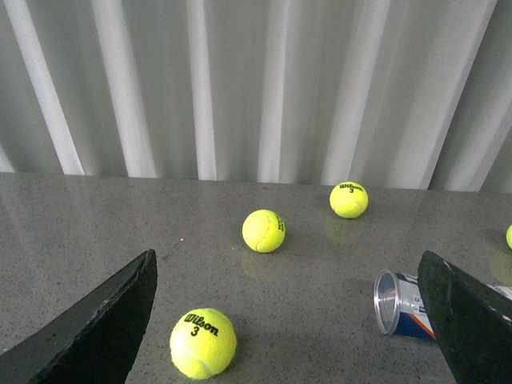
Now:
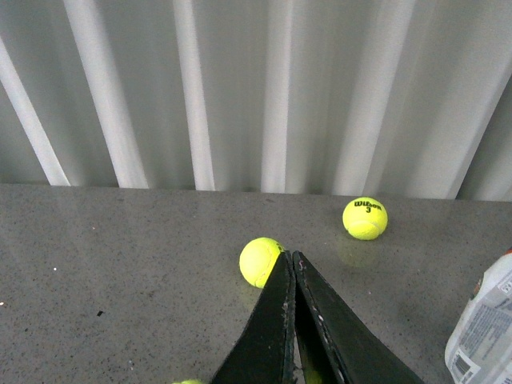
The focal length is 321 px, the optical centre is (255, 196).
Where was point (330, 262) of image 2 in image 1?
[319, 235]
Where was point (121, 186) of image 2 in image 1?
[131, 176]
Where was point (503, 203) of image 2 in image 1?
[468, 193]
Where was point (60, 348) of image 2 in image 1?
hidden
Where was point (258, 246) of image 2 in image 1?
[259, 214]
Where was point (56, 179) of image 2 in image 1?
[72, 169]
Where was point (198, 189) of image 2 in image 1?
[201, 178]
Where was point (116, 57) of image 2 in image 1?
[136, 58]
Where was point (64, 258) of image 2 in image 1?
[85, 230]
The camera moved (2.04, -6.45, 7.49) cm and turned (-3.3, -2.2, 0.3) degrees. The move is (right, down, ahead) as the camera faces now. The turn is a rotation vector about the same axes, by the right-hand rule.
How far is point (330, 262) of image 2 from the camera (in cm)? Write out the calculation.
Same point in image 1: (319, 235)
Lens distortion: small
Corrected for the turn = (319, 235) rotated by (3.3, 2.2, -0.3) degrees = (332, 216)
Parallax in y = 216 - 262 = -46 px
Pixels from centre = 216 - 196 = 20 px
Depth = (focal length * move down - pixels from centre * move ahead) / parallax = (321 * (-6.45) - 20 * 7.49) / (-46) = (-2070.45 - 149.8) / (-46) = -2220.25 / (-46) = 48.3 cm
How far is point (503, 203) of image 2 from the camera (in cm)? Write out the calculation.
Same point in image 1: (468, 193)
Lens distortion: small
Corrected for the turn = (468, 193) rotated by (3.3, 2.2, -0.3) degrees = (487, 173)
Parallax in y = 173 - 203 = -30 px
Pixels from centre = 173 - 196 = -23 px
Depth = (focal length * move down - pixels from centre * move ahead) / parallax = (321 * (-6.45) - (-23) * 7.49) / (-30) = (-2070.45 - (-172.27)) / (-30) = -1898.18 / (-30) = 63.3 cm
